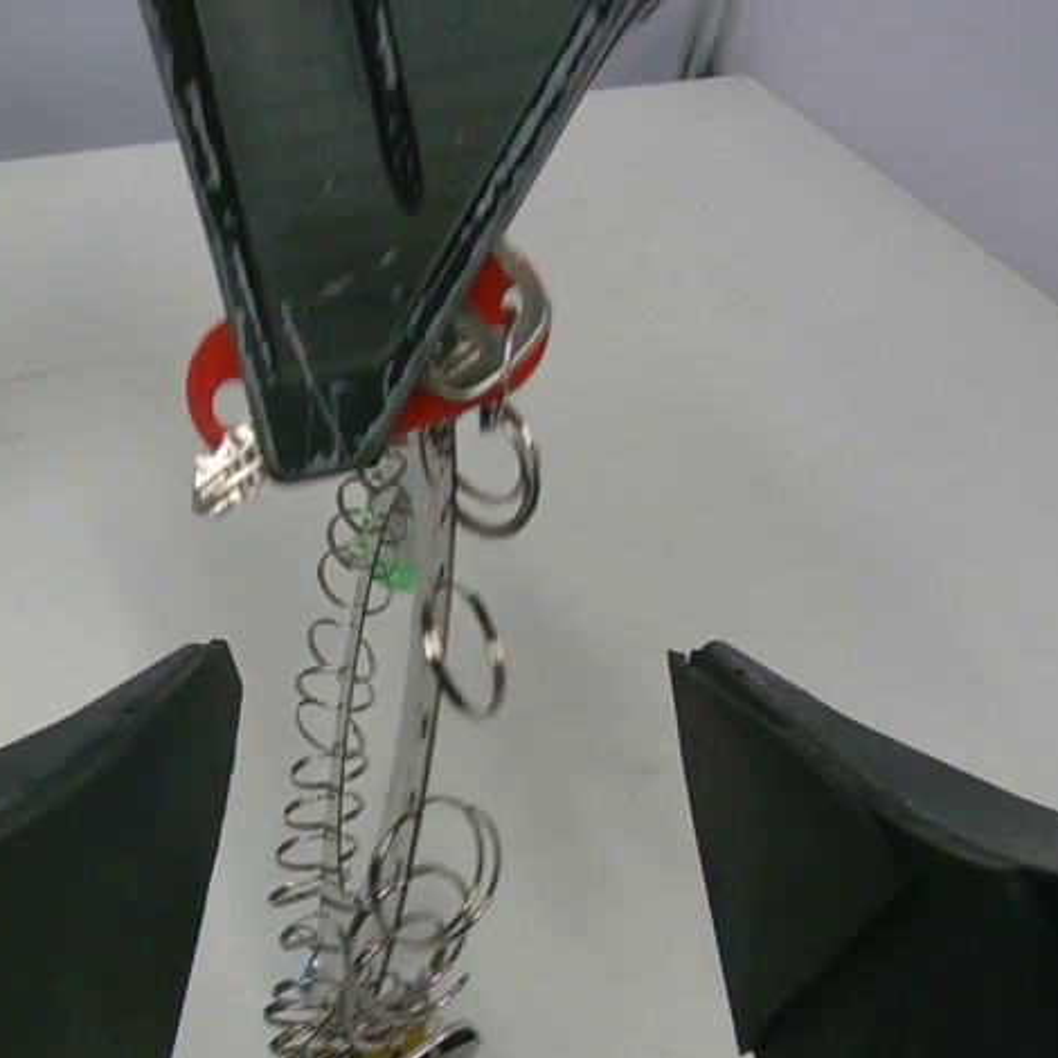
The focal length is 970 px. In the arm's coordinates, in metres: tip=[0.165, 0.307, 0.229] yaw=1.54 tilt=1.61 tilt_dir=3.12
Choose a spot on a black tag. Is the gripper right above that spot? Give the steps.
Black tag: at (372, 111)
Going straight down, the gripper lands at: (391, 1050)
Offset right in the image ≈ -0.017 m
Offset up in the image ≈ 0.024 m
Image right, in the arm's axes = (cos(yaw), sin(yaw)) = (cos(1.54), sin(1.54)) = (0.031, 1.000)
Image up, in the arm's axes = (-sin(yaw), cos(yaw)) = (-1.000, 0.031)
Move = offset right × image right + offset up × image up = -0.017 × (0.031, 1.000) + 0.024 × (-1.000, 0.031) = (-0.025, -0.016) m
New position = tip + move = (0.165, 0.307) + (-0.025, -0.016) = (0.140, 0.291) m
Distance to move = √((-0.025)² + (-0.016)²) = 0.030 m
Lined up (within 0.02 m)? 0.030 ≥ 0.02, so no
